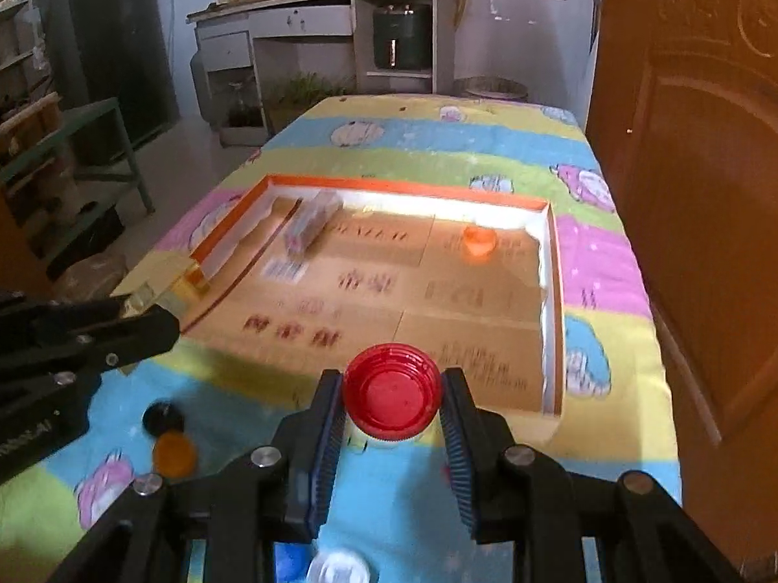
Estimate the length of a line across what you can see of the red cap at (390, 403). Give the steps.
Actual size ≈ 3.1 cm
Edge pixels: (386, 441), (397, 343)
Size in the image = √((397 - 386)² + (441 - 343)²) = 99 px
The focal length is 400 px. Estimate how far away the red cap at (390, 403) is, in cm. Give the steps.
Depth = focal length × actual size / size in the image = 400 × 3.1 / 99 = 12.5 cm
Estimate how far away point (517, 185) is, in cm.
43.8
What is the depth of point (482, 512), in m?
0.068
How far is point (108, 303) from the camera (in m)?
0.142
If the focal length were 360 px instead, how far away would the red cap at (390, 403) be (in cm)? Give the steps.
Depth = focal length × actual size / size in the image = 360 × 3.1 / 99 = 11.3 cm
